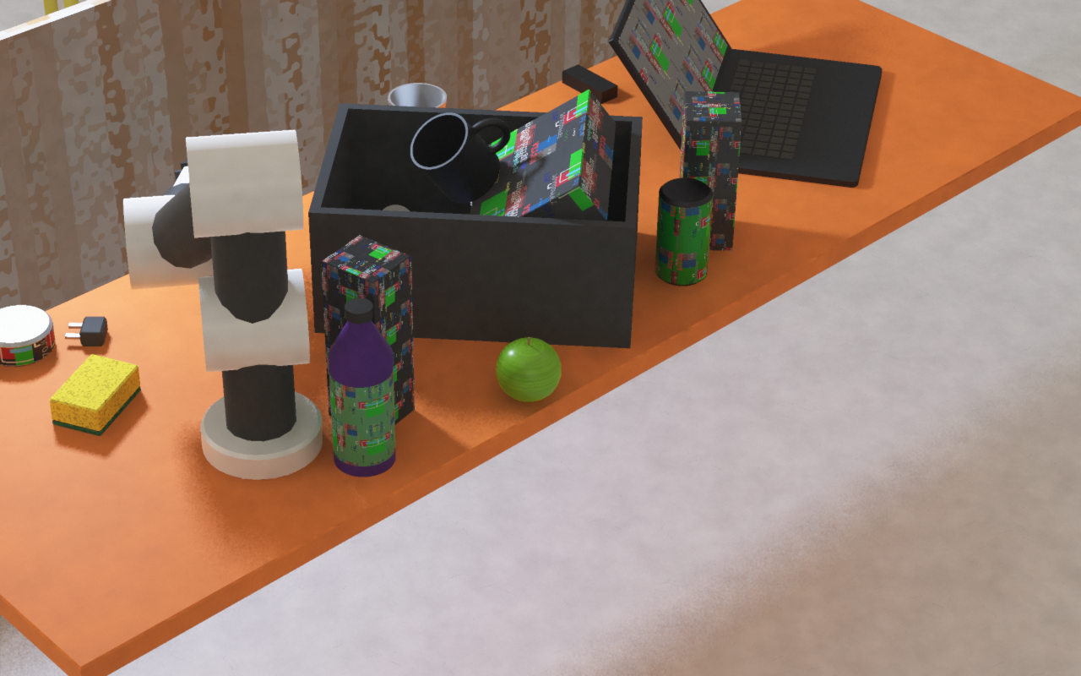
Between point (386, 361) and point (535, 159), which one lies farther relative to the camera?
point (535, 159)

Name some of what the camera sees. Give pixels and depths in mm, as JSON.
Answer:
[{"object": "block", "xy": [589, 81], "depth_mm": 3203}, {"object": "box", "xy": [556, 166], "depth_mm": 2667}]

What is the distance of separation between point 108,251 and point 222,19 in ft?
1.215

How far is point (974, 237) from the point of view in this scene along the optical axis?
4182 mm

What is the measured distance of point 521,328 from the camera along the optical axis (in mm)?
2695

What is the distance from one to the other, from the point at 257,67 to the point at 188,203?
95.8 cm

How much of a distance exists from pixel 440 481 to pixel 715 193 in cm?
56.8

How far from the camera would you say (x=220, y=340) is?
7.841ft

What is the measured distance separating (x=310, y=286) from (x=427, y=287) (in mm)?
200

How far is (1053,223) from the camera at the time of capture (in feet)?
13.859

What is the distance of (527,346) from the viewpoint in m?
2.582

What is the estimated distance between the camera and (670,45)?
3118 millimetres

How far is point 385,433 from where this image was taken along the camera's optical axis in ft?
8.115

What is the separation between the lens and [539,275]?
2.651 m

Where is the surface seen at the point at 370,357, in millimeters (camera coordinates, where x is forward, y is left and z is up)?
(2412, 182, -20)

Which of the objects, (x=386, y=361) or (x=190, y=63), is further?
(x=190, y=63)

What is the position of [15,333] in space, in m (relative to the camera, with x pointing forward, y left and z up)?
(2.649, 0.615, 0.005)

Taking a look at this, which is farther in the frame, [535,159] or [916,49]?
[916,49]
